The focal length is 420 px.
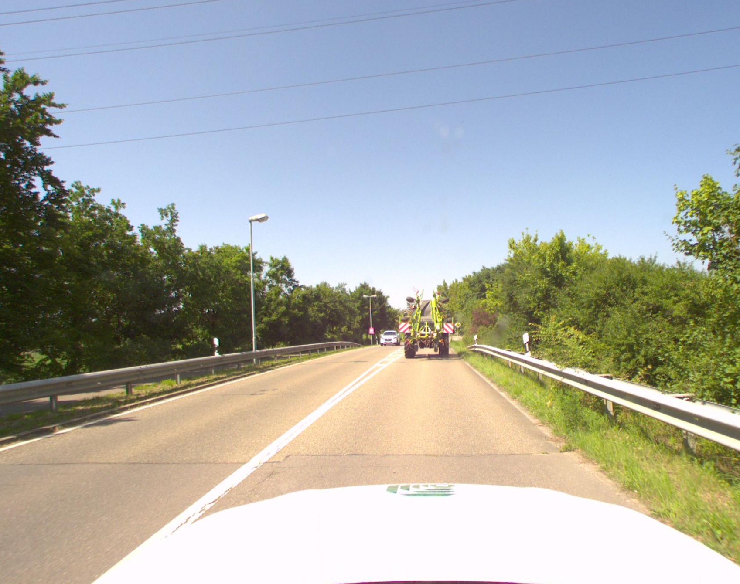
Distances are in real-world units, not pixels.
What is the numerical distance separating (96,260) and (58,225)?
3.16 metres

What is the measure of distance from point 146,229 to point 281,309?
1783 centimetres

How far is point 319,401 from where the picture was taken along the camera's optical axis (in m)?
8.58

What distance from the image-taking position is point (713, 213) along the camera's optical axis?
583cm

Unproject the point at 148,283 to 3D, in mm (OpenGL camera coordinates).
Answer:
(-9060, 284, -18744)

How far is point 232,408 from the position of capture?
8073 millimetres

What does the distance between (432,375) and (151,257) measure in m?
15.3

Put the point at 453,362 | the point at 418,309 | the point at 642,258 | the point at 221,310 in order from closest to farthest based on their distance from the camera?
the point at 642,258 < the point at 453,362 < the point at 418,309 < the point at 221,310

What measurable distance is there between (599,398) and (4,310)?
51.7 ft

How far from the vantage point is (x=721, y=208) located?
587 cm

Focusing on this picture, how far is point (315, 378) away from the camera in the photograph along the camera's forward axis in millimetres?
13000

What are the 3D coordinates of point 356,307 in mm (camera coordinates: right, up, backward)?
(-1953, -2646, -71038)

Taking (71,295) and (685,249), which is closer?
(685,249)

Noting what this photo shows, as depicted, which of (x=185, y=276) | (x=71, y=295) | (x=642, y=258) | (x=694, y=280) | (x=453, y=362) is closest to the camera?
(x=694, y=280)

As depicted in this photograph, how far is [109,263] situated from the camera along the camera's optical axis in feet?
61.2

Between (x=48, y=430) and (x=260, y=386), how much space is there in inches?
192

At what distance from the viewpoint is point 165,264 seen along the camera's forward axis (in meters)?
21.0

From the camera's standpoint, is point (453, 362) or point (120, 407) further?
point (453, 362)

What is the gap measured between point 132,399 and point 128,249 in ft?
37.0

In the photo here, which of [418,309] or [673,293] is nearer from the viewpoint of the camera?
[673,293]

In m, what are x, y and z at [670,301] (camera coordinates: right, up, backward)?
(6.26, -0.19, -8.15)

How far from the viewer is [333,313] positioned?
183 ft

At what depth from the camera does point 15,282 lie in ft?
44.2
